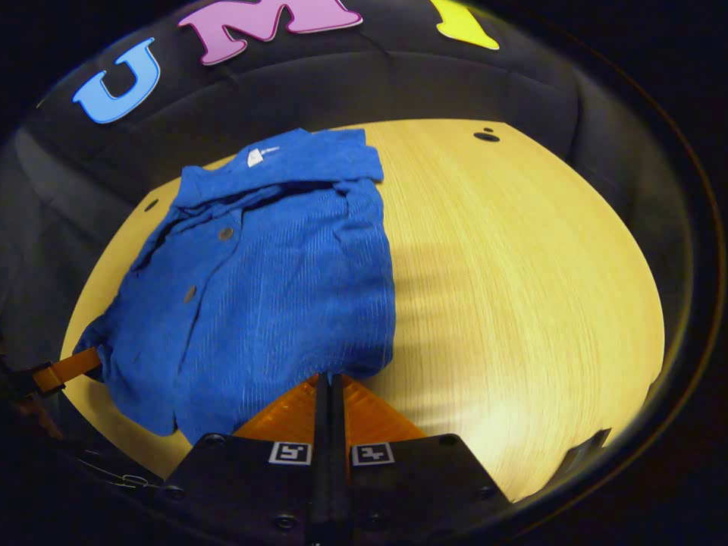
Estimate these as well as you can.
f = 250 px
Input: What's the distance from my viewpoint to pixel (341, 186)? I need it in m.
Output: 0.279 meters.
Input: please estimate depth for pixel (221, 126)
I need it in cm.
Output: 40.2 centimeters.
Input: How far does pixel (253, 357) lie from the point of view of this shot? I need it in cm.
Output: 16.5 centimeters.
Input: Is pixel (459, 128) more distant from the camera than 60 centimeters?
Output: No.
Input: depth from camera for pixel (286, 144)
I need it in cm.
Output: 42.0 centimeters.
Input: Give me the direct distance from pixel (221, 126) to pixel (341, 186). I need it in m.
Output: 0.429 meters.
